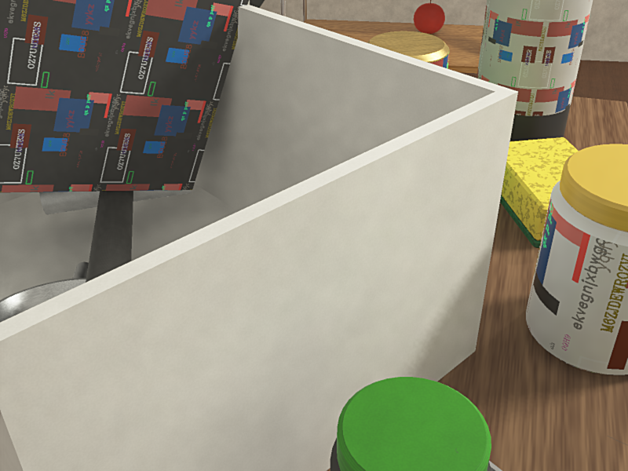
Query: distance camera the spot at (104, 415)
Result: 9.1 inches
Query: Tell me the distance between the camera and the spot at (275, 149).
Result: 19.3 inches
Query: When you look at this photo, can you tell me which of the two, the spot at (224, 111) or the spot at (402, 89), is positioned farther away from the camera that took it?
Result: the spot at (224, 111)
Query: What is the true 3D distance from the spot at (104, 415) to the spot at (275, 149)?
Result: 11.3 inches
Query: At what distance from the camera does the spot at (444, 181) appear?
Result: 12.7 inches
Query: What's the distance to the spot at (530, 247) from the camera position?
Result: 20.6 inches
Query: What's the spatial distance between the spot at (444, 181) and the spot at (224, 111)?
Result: 9.6 inches
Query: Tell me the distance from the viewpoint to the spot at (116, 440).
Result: 9.5 inches
